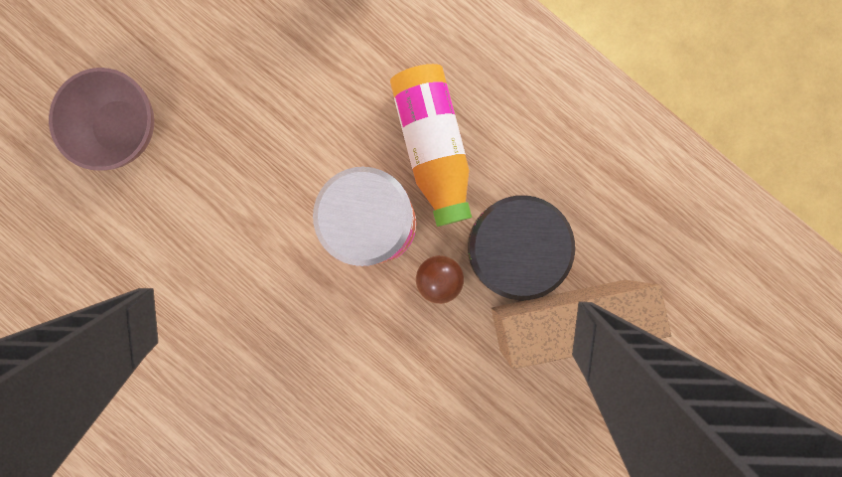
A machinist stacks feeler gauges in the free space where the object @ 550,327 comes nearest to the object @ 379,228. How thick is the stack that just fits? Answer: about 8.7 centimeters
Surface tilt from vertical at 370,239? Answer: about 90°
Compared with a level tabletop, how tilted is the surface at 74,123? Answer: about 54°
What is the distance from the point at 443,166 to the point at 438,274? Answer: about 8.6 centimeters
